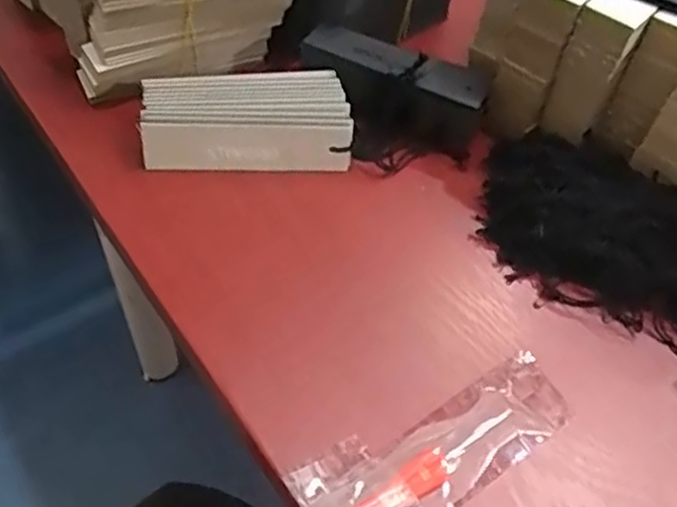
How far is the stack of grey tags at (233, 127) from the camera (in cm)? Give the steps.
Opposite edges: (139, 121), (354, 121)
Actual size ≈ 13.6 cm
Size in the image = 354 - 139 = 215 px
Focal length ≈ 680 px
Depth = focal length * actual size / size in the image = 680 * 13.6 / 215 = 43.0 cm
